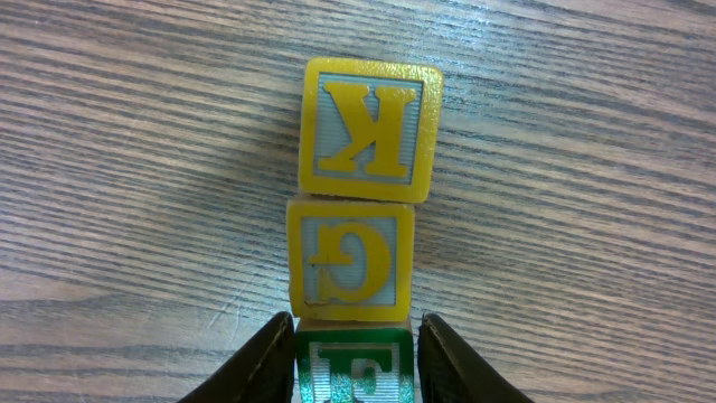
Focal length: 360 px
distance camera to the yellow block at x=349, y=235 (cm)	8.4
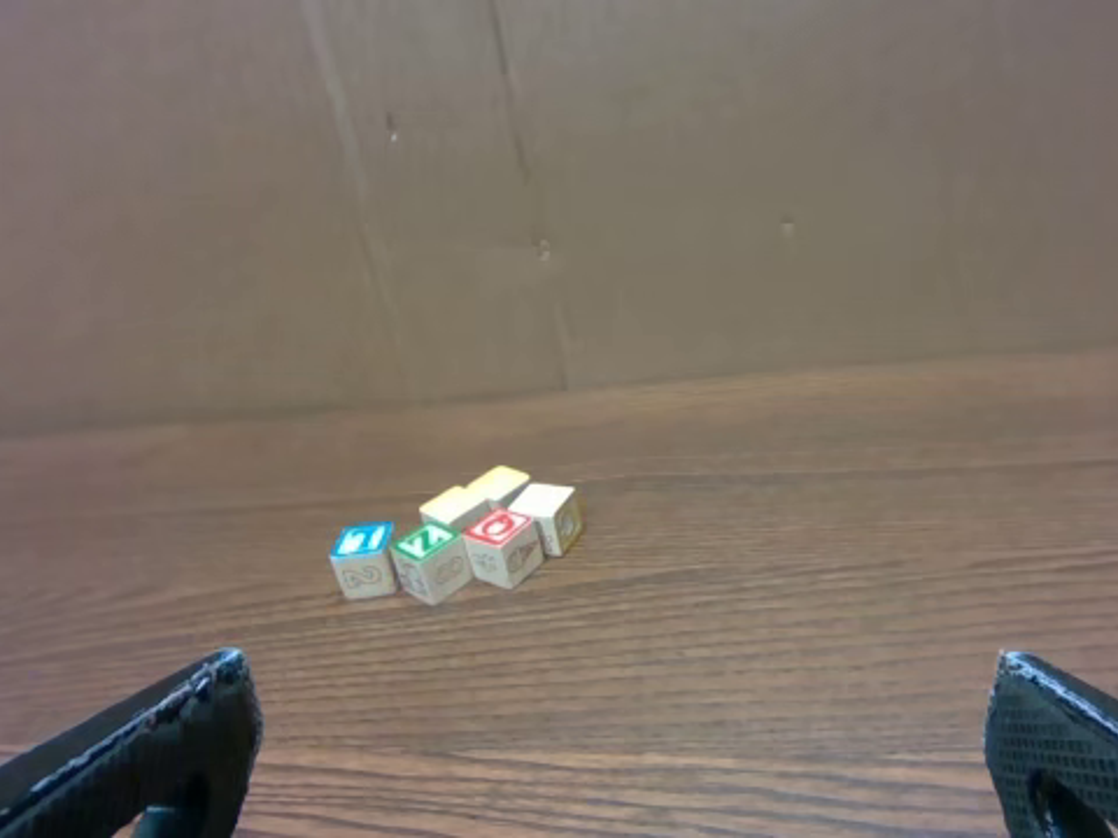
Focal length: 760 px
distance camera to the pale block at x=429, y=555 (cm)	40.6
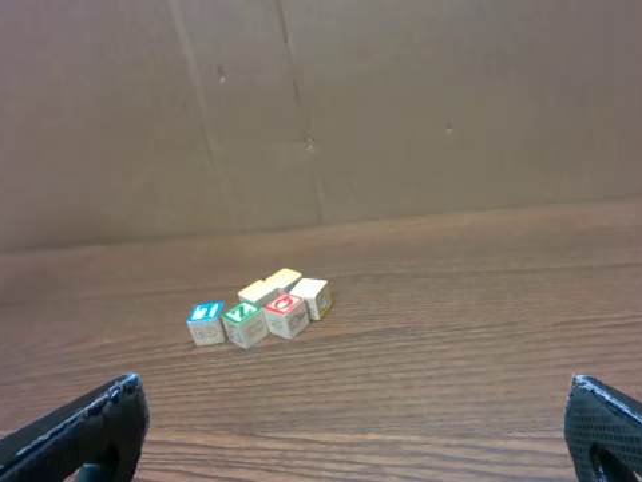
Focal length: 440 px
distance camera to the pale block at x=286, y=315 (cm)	40.7
